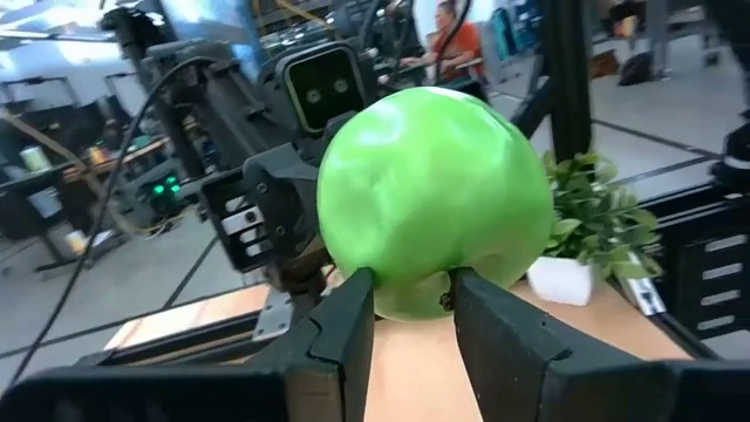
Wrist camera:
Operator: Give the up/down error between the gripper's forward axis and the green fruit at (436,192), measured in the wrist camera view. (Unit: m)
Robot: 0.028 meters up.
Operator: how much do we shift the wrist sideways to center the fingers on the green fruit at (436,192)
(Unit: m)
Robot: 0.005 meters to the right.
